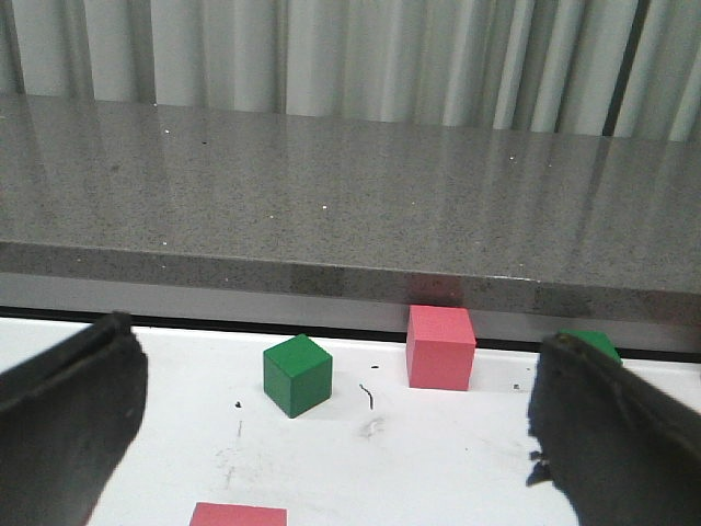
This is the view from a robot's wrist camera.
| the spot at pixel (x=176, y=229) camera distance | 62.2 cm. |
| the spot at pixel (x=425, y=33) observed depth | 107.2 cm. |
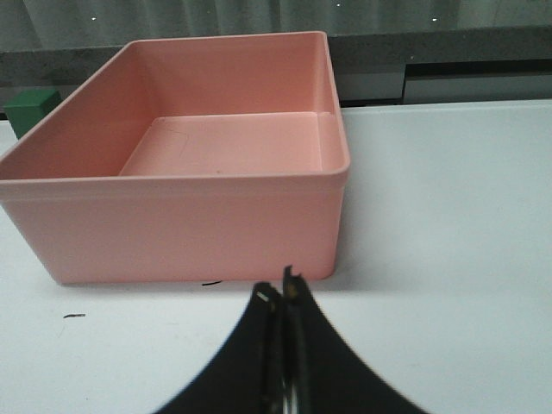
| the spot at pixel (x=323, y=142) camera distance | 43.9 cm. |
| the spot at pixel (x=385, y=350) observed depth | 27.0 cm. |
